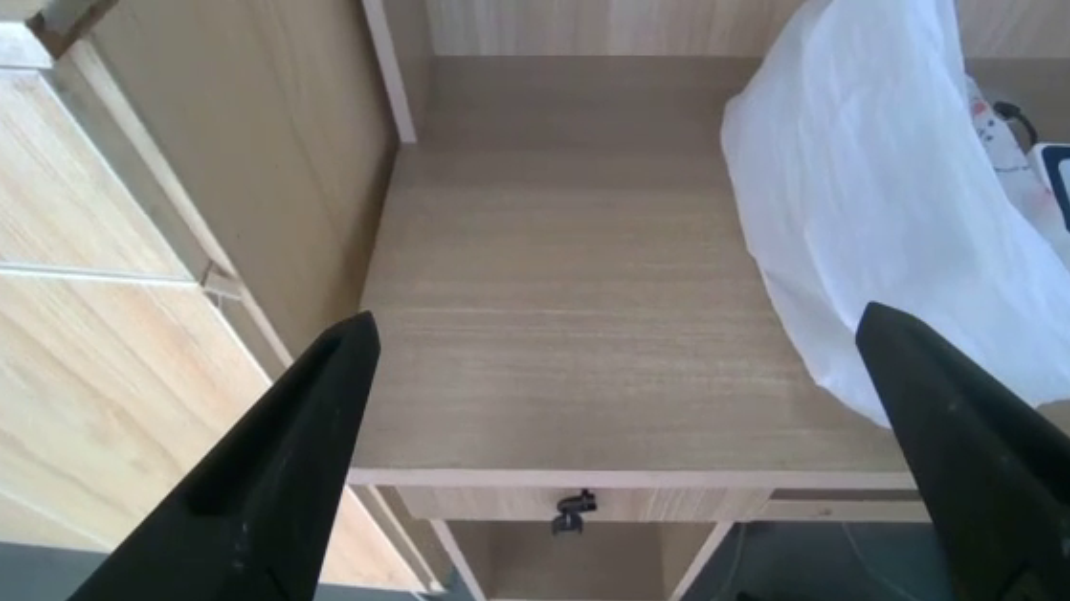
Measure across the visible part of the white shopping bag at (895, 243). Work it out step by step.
Physical size ≈ 16.5 cm
Opposite edges: (777, 312), (1006, 180)
Size in pixels = √((1006 - 777)² + (312 - 180)²) = 264 px
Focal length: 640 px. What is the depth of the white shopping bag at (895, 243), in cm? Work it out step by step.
Distance = focal length × physical size / size in pixels = 640 × 16.5 / 264 = 40.0 cm
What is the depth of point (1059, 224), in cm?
44.9
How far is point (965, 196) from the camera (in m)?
0.346
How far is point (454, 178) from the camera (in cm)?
56.7
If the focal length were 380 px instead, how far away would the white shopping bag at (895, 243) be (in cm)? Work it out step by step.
Distance = focal length × physical size / size in pixels = 380 × 16.5 / 264 = 23.8 cm
